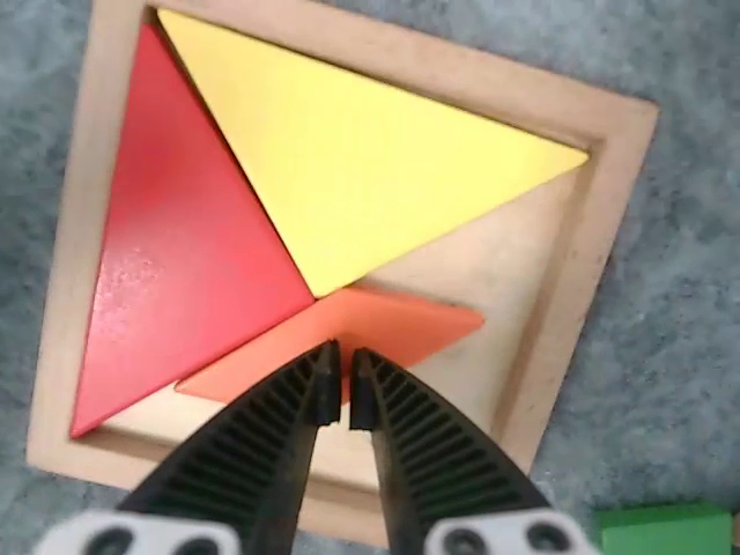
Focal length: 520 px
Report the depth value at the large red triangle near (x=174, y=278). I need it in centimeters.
12.1 centimetres

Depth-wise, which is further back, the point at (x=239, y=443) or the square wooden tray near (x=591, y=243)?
the square wooden tray near (x=591, y=243)

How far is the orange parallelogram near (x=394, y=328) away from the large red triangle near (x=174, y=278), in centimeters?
5.3 centimetres

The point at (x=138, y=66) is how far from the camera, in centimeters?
11.2 centimetres

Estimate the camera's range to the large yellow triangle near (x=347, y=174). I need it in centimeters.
11.7 centimetres

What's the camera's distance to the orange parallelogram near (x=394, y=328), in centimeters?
12.7 centimetres

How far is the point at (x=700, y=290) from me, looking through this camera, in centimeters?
13.3 centimetres

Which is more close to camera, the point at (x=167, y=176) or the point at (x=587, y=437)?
the point at (x=167, y=176)

